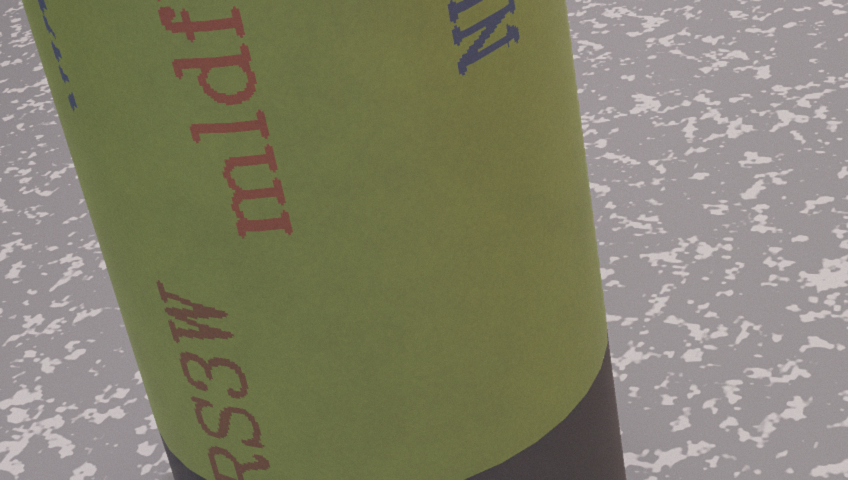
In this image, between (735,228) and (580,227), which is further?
(735,228)

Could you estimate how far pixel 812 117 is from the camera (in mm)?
390

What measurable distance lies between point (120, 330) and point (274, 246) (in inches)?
6.25

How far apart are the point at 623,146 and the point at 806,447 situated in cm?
12.4

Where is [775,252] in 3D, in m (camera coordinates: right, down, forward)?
(0.076, 0.003, 0.342)

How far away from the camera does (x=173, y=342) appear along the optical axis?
0.23 metres

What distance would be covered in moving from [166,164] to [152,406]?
57mm

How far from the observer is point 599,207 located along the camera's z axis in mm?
370

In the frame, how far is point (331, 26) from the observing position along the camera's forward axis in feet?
0.63

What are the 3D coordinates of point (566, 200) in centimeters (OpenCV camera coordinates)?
(2.1, -0.6, 22.9)

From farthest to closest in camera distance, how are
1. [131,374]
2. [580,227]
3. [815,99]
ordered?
[815,99], [131,374], [580,227]

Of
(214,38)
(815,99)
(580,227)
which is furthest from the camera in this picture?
(815,99)

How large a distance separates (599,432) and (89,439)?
0.12 meters

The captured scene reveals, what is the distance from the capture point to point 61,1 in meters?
0.20

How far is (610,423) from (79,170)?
0.09 meters

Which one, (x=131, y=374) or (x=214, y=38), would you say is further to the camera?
(x=131, y=374)

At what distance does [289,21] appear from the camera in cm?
19.2

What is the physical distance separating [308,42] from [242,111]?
13 millimetres

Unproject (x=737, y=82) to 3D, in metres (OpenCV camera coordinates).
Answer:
(0.082, -0.041, 0.412)

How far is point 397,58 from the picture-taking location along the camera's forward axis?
0.20m

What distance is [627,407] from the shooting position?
304 millimetres

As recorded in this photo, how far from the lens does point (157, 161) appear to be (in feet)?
0.68
